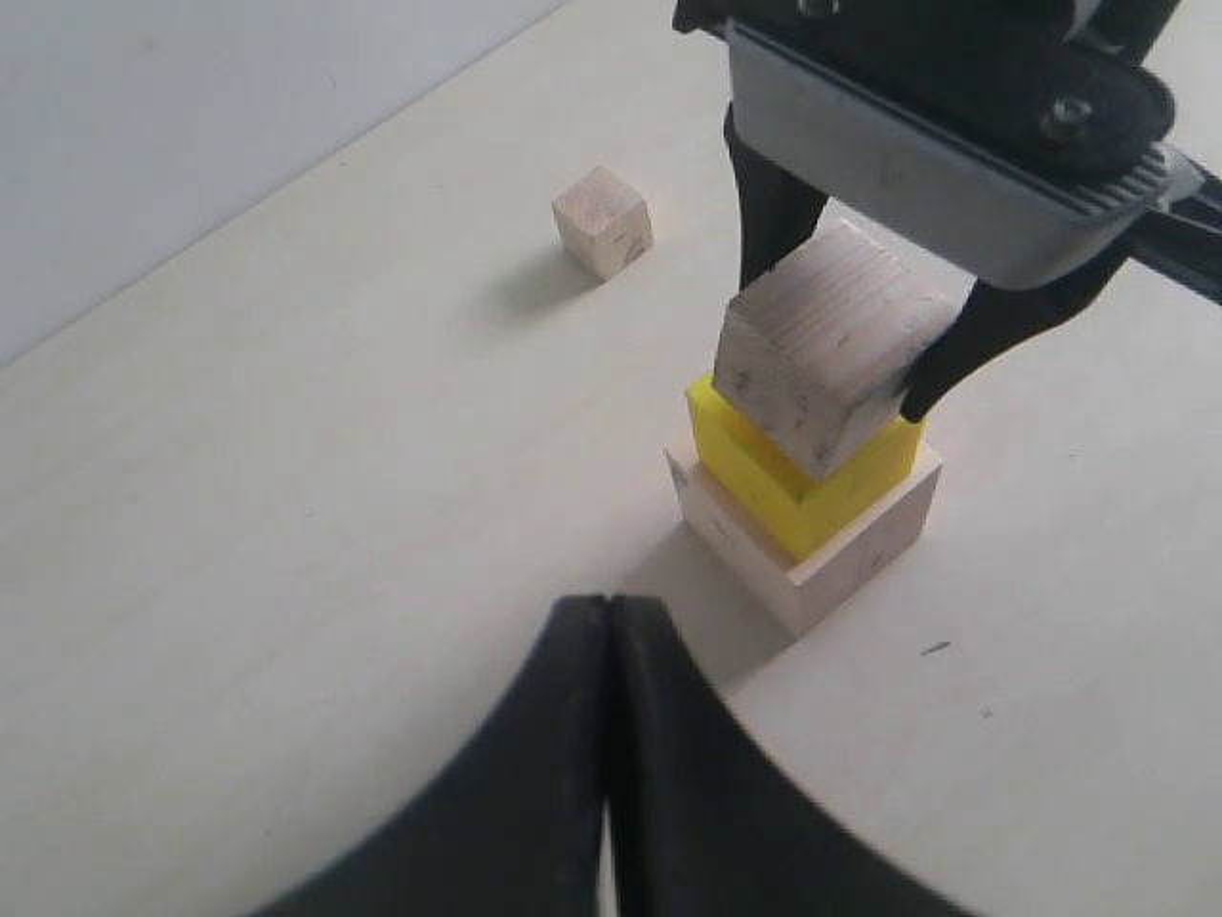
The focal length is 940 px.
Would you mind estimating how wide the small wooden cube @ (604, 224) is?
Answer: 5.2cm.
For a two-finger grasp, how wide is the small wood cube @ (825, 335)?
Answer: 6.4cm.
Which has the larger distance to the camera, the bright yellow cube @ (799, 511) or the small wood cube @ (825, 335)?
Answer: The bright yellow cube.
